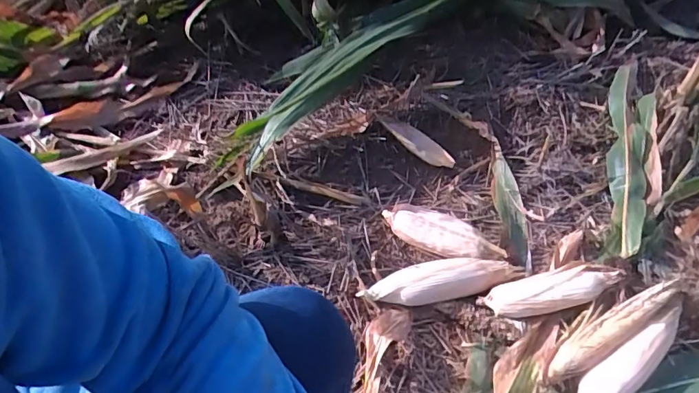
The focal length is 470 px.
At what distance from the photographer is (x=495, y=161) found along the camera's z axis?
115.2cm

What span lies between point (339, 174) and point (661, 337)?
716mm

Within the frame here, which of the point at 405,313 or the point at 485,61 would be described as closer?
the point at 405,313

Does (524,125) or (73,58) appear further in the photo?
(73,58)

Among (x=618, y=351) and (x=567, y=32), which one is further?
(x=567, y=32)

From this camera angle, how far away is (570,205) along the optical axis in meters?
1.018

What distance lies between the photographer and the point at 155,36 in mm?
1764

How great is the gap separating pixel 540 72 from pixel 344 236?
30.35 inches

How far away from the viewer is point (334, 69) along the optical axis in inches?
50.88

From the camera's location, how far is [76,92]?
1484mm

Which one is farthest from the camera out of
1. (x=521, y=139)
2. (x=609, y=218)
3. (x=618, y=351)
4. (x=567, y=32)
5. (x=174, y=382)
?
(x=567, y=32)

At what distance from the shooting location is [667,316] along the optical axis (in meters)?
0.784

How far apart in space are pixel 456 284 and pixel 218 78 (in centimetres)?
107.1

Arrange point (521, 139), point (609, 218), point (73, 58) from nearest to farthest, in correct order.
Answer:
point (609, 218) → point (521, 139) → point (73, 58)

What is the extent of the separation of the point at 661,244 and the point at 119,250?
1.003m

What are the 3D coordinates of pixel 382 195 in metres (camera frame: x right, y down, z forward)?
(0.078, -0.002, 1.093)

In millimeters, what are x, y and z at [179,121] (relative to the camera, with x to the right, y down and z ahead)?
(-504, -224, 1389)

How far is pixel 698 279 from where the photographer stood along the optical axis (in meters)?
0.865

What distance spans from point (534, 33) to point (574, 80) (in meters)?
0.322

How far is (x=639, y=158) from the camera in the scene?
1.041 m

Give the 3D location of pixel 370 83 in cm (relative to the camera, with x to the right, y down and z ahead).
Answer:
(6.2, -33.4, 137.9)

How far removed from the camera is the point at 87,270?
241 mm

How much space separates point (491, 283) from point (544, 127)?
0.508 m
